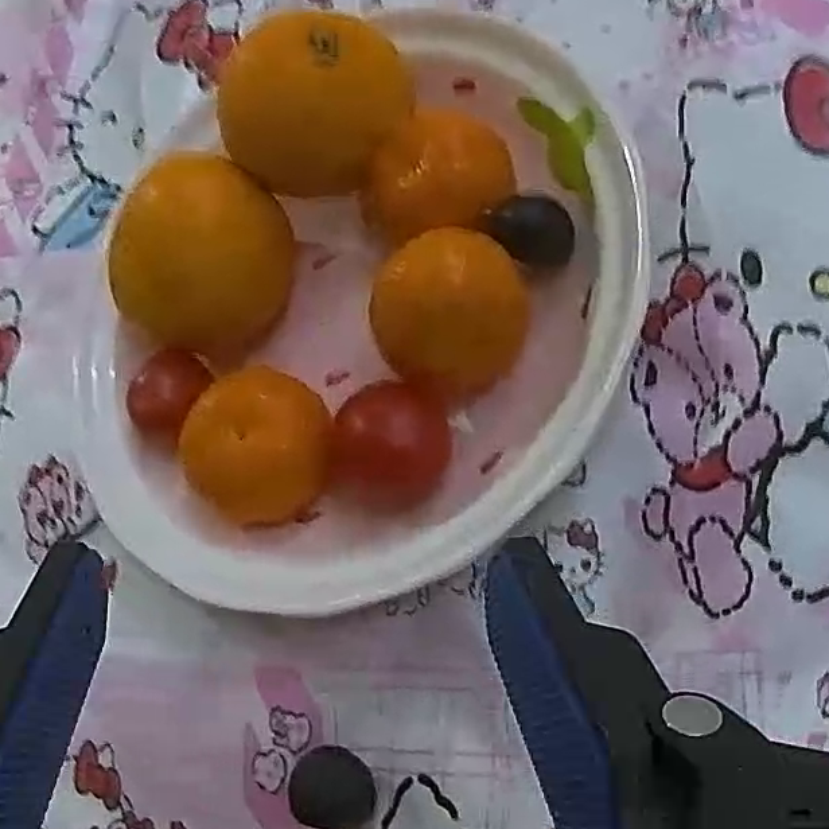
Trimming the picture strip by strip from its bottom, does the dark round fruit at pixel <533, 226> survive longer than the red tomato at pixel <392, 439>? Format: JSON
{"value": "yes"}
Cropping steadily from the left border, which object starts losing pixels first: the red tomato at pixel <392, 439> or the dark round fruit at pixel <533, 226>? Format: JSON
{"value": "the red tomato"}
Which of the red tomato at pixel <392, 439> or the dark round fruit at pixel <533, 226> would a right-to-left scan of the image pass over first? Format: JSON
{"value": "the dark round fruit"}
